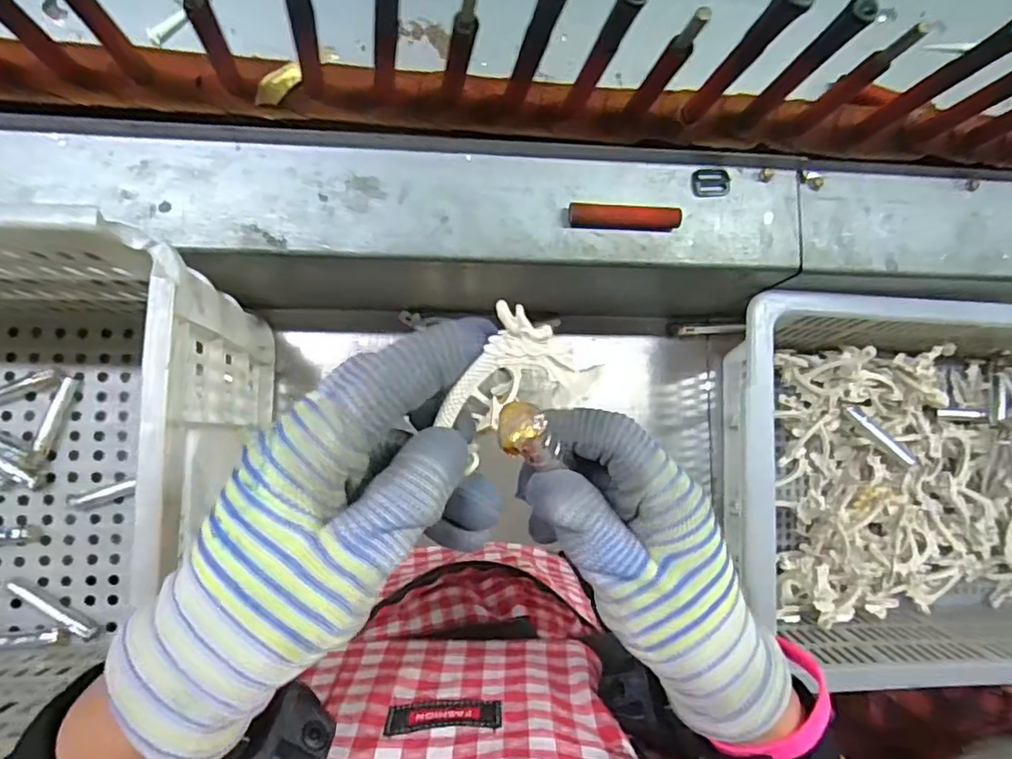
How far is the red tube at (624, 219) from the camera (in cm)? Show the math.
Opposite edges: (566, 214), (682, 221)
Real span ≈ 9.5 cm
Apparent span = √((682 - 566)² + (221 - 214)²) = 116 px
Focal length ≈ 600 px
Depth = focal length · real span / apparent span = 600 · 9.5 / 116 = 49.1 cm
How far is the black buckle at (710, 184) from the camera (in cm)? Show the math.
Opposite edges: (690, 183), (730, 183)
Real span ≈ 3.4 cm
Apparent span = 730 - 690 = 40 px
Depth = focal length · real span / apparent span = 600 · 3.4 / 40 = 51.0 cm
